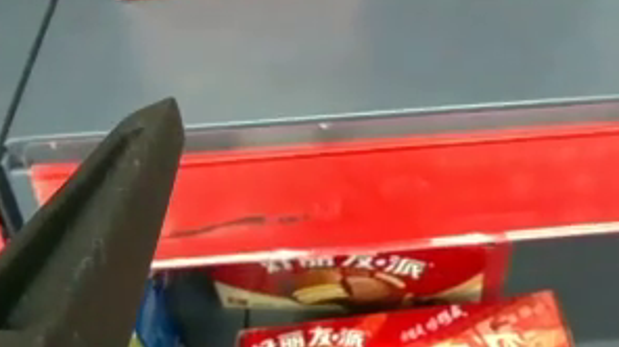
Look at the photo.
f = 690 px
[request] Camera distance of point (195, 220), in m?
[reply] 0.237 meters
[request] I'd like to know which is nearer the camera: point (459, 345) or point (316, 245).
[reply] point (316, 245)
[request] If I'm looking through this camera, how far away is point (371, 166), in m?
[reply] 0.226 meters
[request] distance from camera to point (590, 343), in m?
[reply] 0.586 meters
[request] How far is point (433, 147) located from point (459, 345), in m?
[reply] 0.307 meters
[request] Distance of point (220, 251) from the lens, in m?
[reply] 0.241 meters
